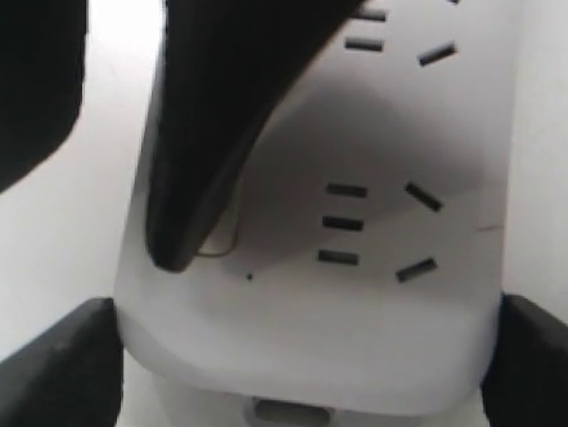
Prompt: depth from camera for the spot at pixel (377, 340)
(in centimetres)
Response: Depth: 10.6 cm.

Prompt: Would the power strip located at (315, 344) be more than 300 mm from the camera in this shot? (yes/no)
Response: no

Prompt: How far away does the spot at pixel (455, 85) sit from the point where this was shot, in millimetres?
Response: I'd estimate 114 mm.

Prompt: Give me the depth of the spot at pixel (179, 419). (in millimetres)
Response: It's roughly 139 mm from the lens.

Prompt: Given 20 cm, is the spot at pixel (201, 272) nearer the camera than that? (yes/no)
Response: yes

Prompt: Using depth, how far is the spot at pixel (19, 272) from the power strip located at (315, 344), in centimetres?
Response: 8.0 cm or so.

